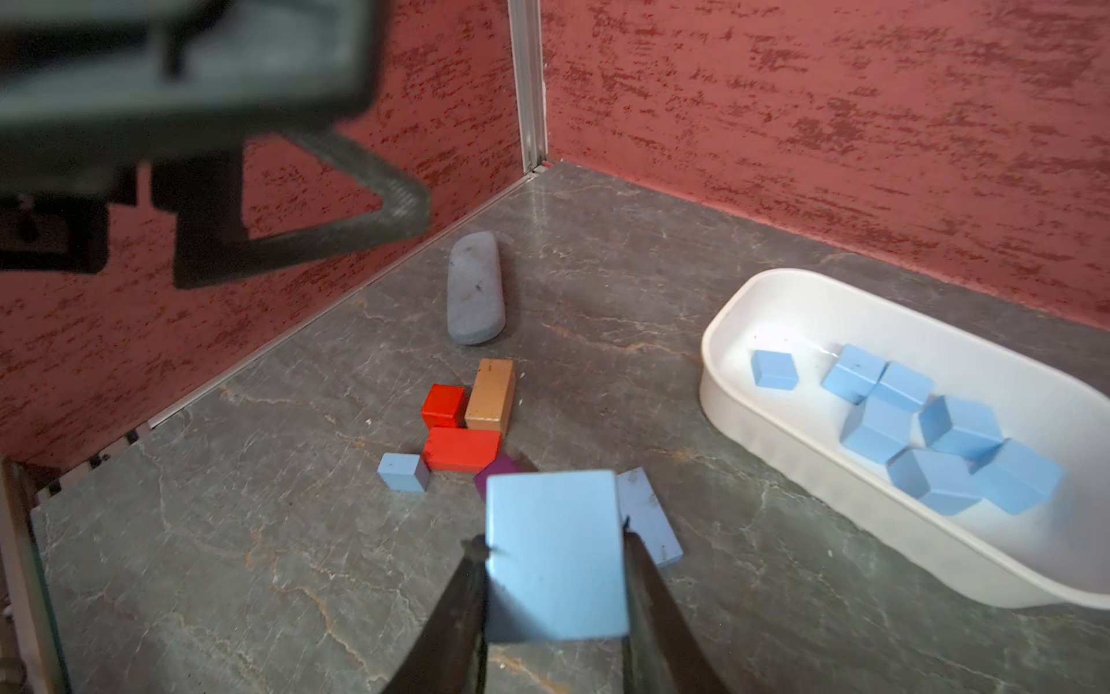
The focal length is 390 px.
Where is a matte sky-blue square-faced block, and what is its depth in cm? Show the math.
Position in the image: (552, 514)
Opposite edges: (487, 559), (622, 553)
Size in the image = √((622 − 487)² + (559 − 553)²) = 135 px
True size ≈ 2.8 cm
Distance from the camera = focal length × true size / size in the image = 390 × 2.8 / 135 = 8.1 cm
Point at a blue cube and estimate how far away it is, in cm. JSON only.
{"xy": [931, 475], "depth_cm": 25.9}
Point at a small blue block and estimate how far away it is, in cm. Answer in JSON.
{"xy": [1007, 478], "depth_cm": 26.0}
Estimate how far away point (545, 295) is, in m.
0.45
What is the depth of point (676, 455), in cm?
31.3
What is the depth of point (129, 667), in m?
0.24
